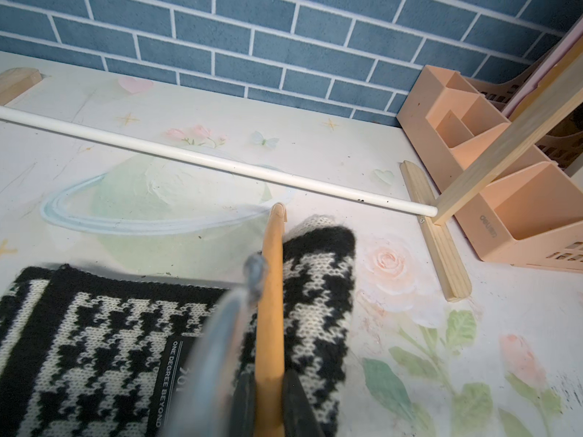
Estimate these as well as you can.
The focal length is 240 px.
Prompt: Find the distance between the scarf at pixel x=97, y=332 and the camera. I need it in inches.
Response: 6.3in.

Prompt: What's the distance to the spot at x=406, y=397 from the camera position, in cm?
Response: 21.2cm.

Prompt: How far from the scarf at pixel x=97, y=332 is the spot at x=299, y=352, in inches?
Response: 6.3in.

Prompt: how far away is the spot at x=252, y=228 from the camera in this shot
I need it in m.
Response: 0.271m.

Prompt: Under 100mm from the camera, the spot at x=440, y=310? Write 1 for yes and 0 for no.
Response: 0

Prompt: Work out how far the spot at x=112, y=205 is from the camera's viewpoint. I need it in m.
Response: 0.241m.

